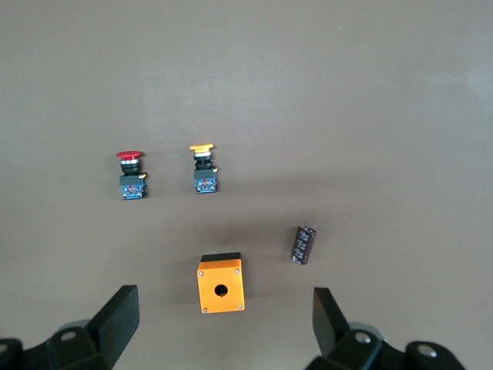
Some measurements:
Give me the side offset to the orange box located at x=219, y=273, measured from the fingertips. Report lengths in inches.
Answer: 1.3 in to the left or so.
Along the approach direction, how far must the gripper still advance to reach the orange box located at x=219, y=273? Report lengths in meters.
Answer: 0.308 m.
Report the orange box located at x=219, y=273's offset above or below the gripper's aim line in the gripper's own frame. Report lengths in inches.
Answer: Shift 4.6 in down.
